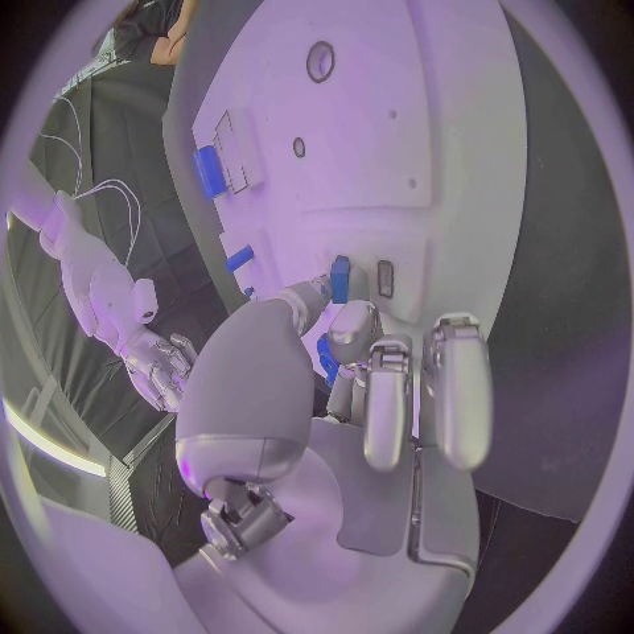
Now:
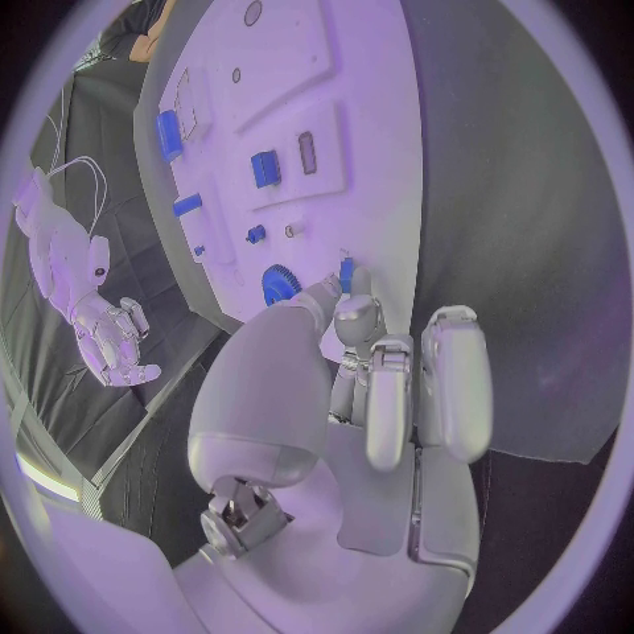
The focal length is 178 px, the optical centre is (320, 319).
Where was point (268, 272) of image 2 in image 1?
[327, 341]
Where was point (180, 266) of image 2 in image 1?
[221, 280]
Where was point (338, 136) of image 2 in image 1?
[422, 279]
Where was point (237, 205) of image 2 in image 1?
[295, 273]
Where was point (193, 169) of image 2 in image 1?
[240, 214]
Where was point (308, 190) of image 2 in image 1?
[380, 308]
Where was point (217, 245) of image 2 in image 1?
[270, 295]
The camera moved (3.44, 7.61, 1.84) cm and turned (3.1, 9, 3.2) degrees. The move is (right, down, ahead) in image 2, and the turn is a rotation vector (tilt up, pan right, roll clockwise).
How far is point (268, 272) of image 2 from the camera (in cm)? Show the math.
In image 1: (327, 341)
Lens distortion: too large to triangulate
Estimated depth ≈ 19.4 cm
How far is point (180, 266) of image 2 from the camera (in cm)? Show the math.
In image 1: (221, 280)
Lens distortion: too large to triangulate
Estimated depth ≈ 43.6 cm
